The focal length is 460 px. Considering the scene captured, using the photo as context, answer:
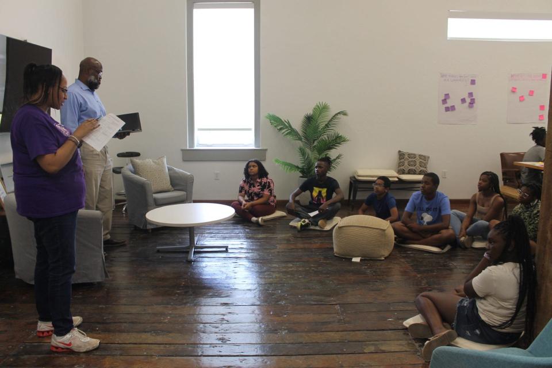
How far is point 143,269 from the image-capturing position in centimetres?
399

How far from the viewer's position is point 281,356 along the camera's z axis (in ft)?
8.43

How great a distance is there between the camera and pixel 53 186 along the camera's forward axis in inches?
92.7

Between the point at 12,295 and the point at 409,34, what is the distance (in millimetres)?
5808

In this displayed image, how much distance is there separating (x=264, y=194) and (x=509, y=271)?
365 cm

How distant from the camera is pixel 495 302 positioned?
2.43 m

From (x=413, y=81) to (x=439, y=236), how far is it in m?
2.95

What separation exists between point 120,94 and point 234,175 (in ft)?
6.56

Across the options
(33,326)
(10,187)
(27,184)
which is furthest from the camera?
(10,187)

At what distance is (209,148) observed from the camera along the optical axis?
6785 millimetres

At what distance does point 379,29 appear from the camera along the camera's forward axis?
654cm

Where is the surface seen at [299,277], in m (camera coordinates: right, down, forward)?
(0.20, 0.78, 3.82)

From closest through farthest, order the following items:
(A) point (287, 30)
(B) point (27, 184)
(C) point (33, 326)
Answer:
(B) point (27, 184), (C) point (33, 326), (A) point (287, 30)

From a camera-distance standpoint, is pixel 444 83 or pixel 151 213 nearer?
pixel 151 213

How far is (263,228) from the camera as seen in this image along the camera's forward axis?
5438 millimetres

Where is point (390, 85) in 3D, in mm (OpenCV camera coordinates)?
(1668, -1425, 6672)

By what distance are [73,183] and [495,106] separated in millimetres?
6206

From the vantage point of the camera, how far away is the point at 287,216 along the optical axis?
19.9ft

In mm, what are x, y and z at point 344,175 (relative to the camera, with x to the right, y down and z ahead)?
(1013, -124, 6824)

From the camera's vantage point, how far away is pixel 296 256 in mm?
4387

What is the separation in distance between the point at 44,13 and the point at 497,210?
5.38m

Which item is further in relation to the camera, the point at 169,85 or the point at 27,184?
the point at 169,85

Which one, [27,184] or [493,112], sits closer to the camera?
[27,184]
